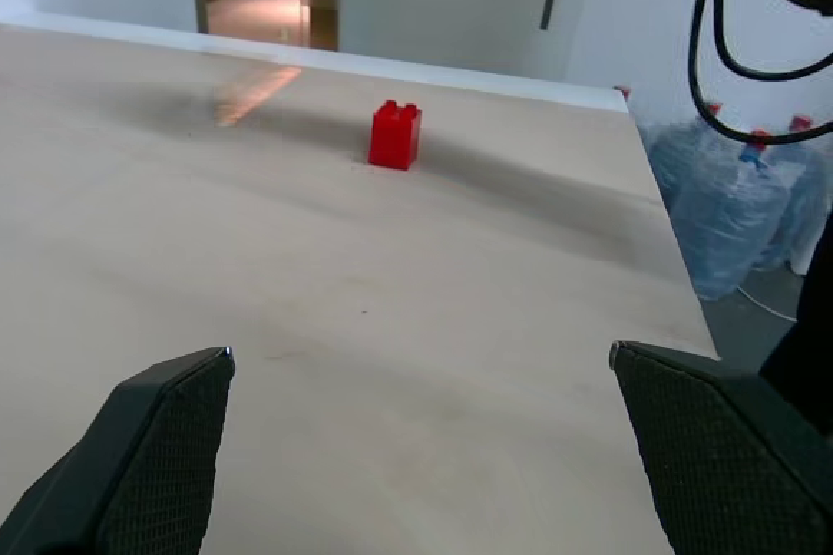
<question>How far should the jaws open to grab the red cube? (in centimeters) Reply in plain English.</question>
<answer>To grasp the red cube, the gripper must open about 3.5 centimetres.</answer>
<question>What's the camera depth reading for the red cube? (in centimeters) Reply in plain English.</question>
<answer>Measured from the camera, the red cube is 41.8 centimetres away.</answer>
